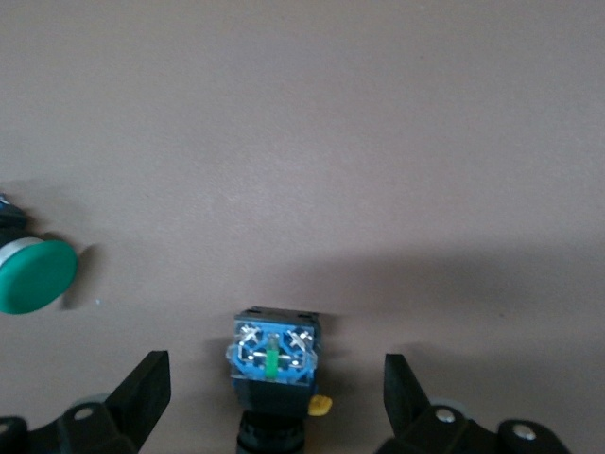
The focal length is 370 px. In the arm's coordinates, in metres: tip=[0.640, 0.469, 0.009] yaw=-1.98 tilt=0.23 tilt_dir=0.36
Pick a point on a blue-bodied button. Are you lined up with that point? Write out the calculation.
Blue-bodied button: pixel (274, 355)
Where the gripper would land: (280, 361)
Gap right in the image ≈ 0.003 m
Gap up in the image ≈ 0.010 m
Image right, in the arm's axes = (cos(yaw), sin(yaw)) = (cos(-1.98), sin(-1.98)) = (-0.398, -0.917)
Image up, in the arm's axes = (-sin(yaw), cos(yaw)) = (0.917, -0.398)
Move = gap right × image right + gap up × image up = 0.003 × (-0.398, -0.917) + 0.010 × (0.917, -0.398) = (0.008, -0.007) m
Goal = tip + move = (0.640, 0.469) + (0.008, -0.007) = (0.648, 0.462) m
Length of the move = √(0.008² + (-0.007)²) = 0.011 m
Lined up (within 0.02 m)? 0.011 < 0.02, so yes
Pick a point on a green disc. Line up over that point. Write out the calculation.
Green disc: pixel (33, 274)
Where the gripper would land: (280, 361)
Gap right in the image ≈ -0.108 m
Gap up in the image ≈ 0.041 m
Image right, in the arm's axes = (cos(yaw), sin(yaw)) = (cos(-1.98), sin(-1.98)) = (-0.398, -0.917)
Image up, in the arm's axes = (-sin(yaw), cos(yaw)) = (0.917, -0.398)
Move = gap right × image right + gap up × image up = -0.108 × (-0.398, -0.917) + 0.041 × (0.917, -0.398) = (0.081, 0.083) m
Goal = tip + move = (0.640, 0.469) + (0.081, 0.083) = (0.721, 0.552) m
Length of the move = √(0.081² + 0.083²) = 0.116 m
Lined up before moving (within 0.02 m)? 0.116 ≥ 0.02, so no
